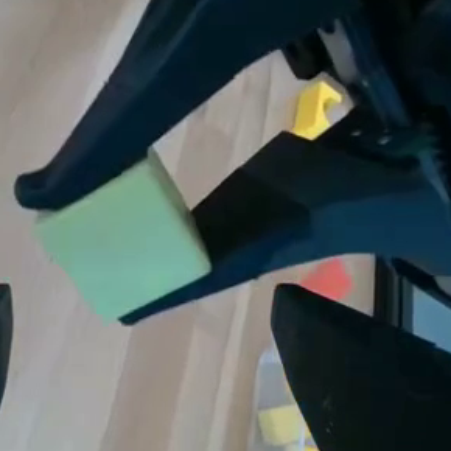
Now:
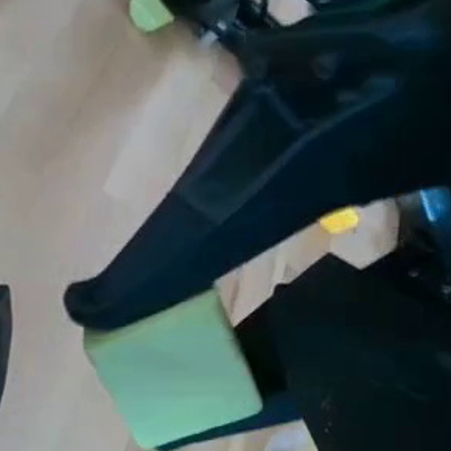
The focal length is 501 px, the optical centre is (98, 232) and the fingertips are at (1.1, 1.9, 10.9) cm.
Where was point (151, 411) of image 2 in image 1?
[107, 282]
